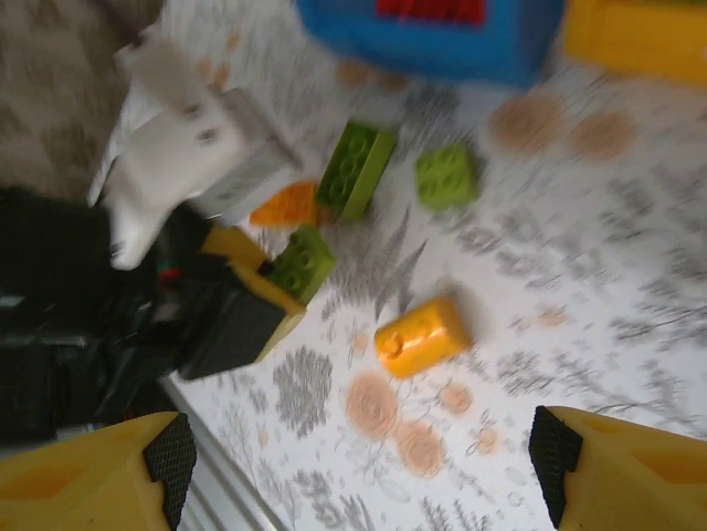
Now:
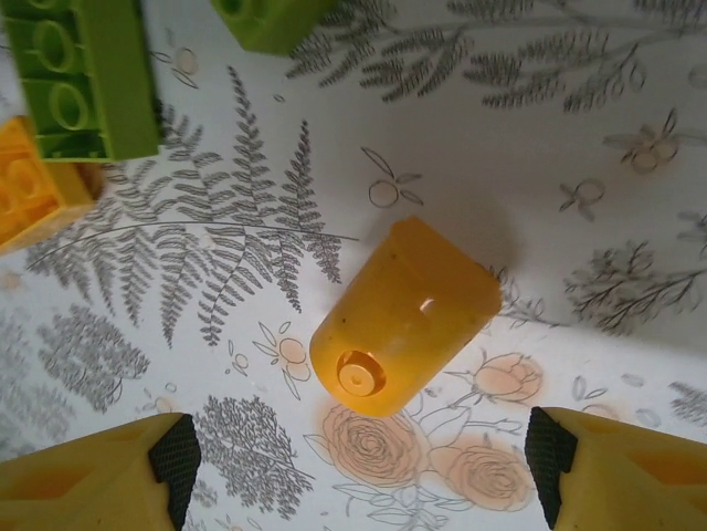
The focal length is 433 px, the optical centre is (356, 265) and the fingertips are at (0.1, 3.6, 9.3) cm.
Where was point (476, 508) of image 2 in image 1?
[406, 470]
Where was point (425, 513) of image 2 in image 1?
[378, 463]
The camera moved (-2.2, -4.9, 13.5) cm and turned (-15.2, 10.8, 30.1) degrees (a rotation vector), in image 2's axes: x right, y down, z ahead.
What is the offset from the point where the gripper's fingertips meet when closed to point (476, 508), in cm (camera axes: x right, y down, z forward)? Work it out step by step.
Match in image 1: (406, 470)
Lens distortion: small
With the camera's turn undone = (406, 470) rotated by (15.2, -10.8, -30.1) degrees = (386, 317)
Shift in y = 317 - 508 = -191 px
Pixels from centre = 317 - 265 = 52 px
Depth = (focal length * move down - pixels from centre * move ahead) / shift = (433 * (-4.9) - 52 * 13.5) / (-191) = (-2121.7 - 702) / (-191) = -2823.7 / (-191) = 14.8 cm
Right of the camera = (x - centre x) * depth / focal length = (476 - 356) * 14.8 / 433 = 4.1 cm
Down from the camera = (y - centre y) * depth / focal length = (508 - 265) * 14.8 / 433 = 8.3 cm
Offset = (right, down, depth) - fingertips = (4.1, 8.3, 14.8) - (0.1, 3.6, 9.3) = (4.0, 4.7, 5.5) cm
If I closed now, would that point be between the fingertips? no
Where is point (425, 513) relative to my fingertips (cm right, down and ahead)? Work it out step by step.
Match in image 1: (378, 463)
Lens distortion: small
With the camera's turn undone = (378, 463) rotated by (15.2, -10.8, -30.1) degrees = (361, 326)
Shift in y = 326 - 513 = -187 px
Pixels from centre = 326 - 265 = 61 px
Depth = (focal length * move down - pixels from centre * move ahead) / shift = (433 * (-4.9) - 61 * 13.5) / (-187) = (-2121.7 - 823.5) / (-187) = -2945.2 / (-187) = 15.7 cm
Right of the camera = (x - centre x) * depth / focal length = (425 - 356) * 15.7 / 433 = 2.5 cm
Down from the camera = (y - centre y) * depth / focal length = (513 - 265) * 15.7 / 433 = 9.0 cm
Offset = (right, down, depth) - fingertips = (2.5, 9.0, 15.7) - (0.1, 3.6, 9.3) = (2.4, 5.4, 6.4) cm
If I closed now, would that point be between the fingertips? no
